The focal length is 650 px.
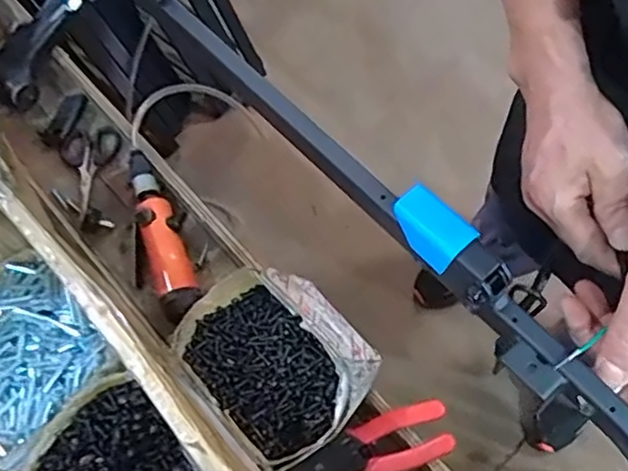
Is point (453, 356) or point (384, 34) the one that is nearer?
point (453, 356)

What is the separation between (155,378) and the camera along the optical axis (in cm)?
46.3

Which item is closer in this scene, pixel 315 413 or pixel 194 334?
pixel 315 413

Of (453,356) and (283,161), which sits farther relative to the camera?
(283,161)

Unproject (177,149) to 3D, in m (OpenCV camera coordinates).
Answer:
(-0.319, -0.202, 1.656)

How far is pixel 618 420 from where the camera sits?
36.2 centimetres

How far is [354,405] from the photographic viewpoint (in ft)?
1.853

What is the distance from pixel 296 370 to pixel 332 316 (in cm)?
6.0

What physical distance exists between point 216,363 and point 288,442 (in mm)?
104

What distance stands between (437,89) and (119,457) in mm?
1457

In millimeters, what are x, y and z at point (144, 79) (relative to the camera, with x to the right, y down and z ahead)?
(-302, -283, 1282)

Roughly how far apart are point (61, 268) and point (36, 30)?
0.502m

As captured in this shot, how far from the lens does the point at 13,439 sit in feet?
1.869

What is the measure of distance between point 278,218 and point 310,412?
98.4cm

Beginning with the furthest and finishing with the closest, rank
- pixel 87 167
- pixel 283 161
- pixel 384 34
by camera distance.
1. pixel 384 34
2. pixel 283 161
3. pixel 87 167

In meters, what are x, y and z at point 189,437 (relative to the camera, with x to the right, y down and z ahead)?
(-0.080, 0.134, 0.438)

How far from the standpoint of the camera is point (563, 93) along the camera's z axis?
43.3 cm

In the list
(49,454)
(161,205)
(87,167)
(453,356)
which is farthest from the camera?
(453,356)

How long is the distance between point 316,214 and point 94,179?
2.534 ft

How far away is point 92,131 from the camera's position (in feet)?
2.857

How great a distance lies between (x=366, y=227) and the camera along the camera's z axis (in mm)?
1529

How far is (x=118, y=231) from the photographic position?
2.607 feet

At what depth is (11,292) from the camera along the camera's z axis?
62.1 centimetres
